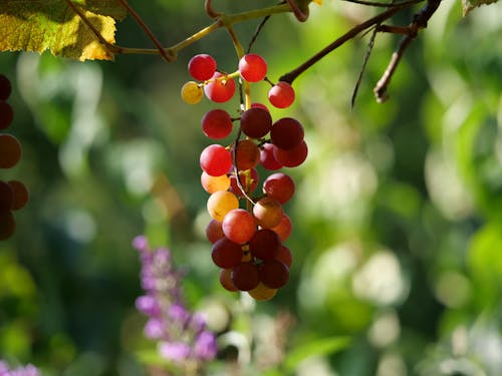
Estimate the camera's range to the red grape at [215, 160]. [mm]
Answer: about 750 mm
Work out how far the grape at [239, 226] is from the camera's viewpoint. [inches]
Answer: about 29.2 in
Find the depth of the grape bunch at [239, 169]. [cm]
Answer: about 75.0 cm
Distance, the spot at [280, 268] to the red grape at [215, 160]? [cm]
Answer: about 6.9 cm
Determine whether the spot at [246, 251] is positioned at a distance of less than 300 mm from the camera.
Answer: no
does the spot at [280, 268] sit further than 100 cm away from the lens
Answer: no
